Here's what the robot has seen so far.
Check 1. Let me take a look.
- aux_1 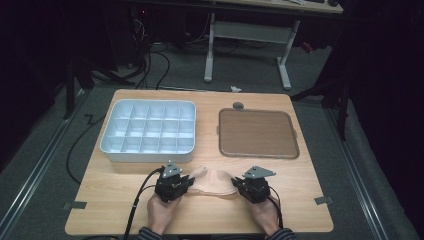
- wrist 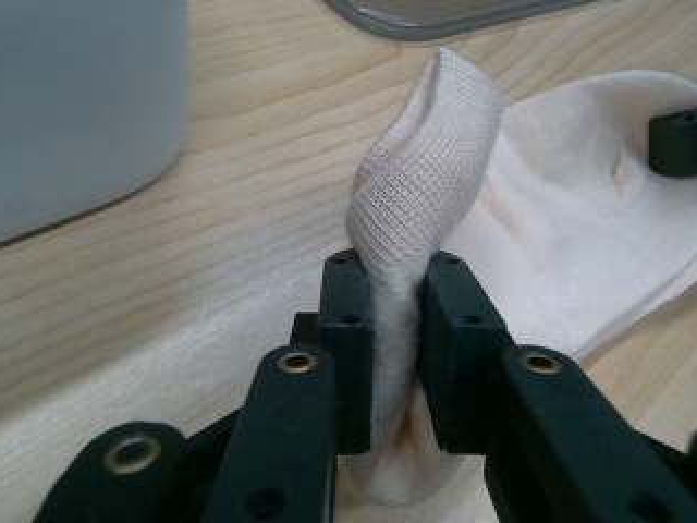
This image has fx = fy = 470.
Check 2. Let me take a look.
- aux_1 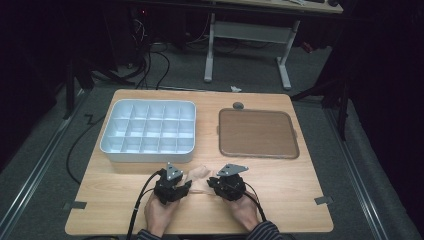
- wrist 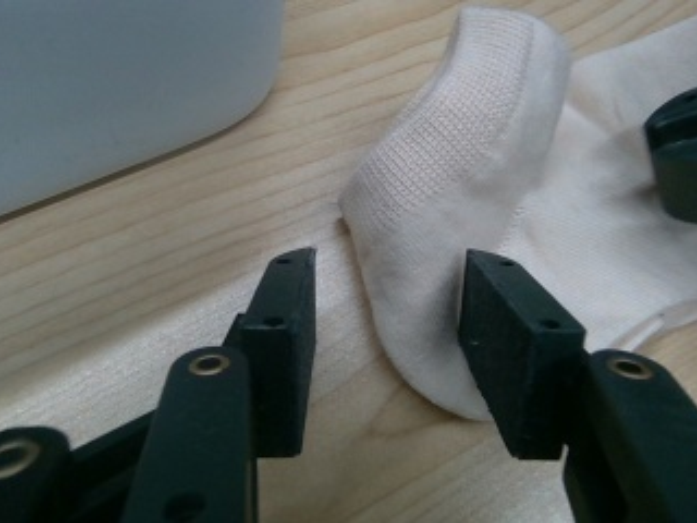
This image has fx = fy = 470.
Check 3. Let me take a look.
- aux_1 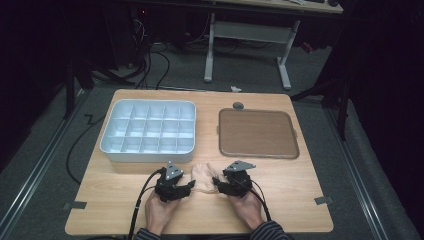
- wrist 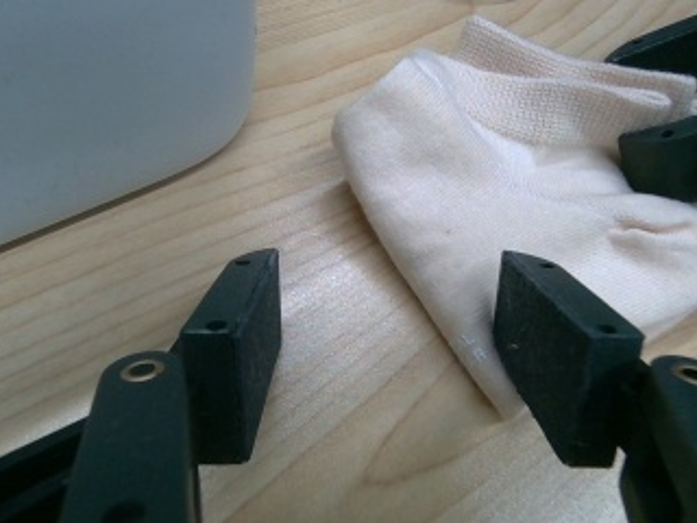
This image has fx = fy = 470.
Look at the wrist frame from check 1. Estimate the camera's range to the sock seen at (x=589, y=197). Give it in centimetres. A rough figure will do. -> 17 cm
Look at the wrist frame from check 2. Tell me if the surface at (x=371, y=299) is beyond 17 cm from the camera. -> No
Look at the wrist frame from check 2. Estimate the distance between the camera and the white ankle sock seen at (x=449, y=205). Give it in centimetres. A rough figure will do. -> 11 cm
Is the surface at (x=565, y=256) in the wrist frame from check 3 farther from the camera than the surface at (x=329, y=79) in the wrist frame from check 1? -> No
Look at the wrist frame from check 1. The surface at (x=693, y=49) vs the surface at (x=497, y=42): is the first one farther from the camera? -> Yes
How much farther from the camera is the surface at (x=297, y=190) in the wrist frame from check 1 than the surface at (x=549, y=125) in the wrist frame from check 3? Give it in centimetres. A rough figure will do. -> 3 cm
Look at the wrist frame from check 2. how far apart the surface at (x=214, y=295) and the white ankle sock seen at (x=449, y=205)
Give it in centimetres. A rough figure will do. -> 6 cm
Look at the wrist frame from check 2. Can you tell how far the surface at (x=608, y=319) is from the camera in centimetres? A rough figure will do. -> 11 cm
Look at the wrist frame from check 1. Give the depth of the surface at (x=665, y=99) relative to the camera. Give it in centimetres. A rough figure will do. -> 16 cm
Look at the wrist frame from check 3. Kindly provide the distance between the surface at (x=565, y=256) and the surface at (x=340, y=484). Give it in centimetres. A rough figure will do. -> 7 cm
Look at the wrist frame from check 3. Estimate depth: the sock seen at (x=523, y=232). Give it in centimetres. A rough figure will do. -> 11 cm
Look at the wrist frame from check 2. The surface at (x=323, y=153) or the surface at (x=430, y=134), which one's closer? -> The surface at (x=430, y=134)
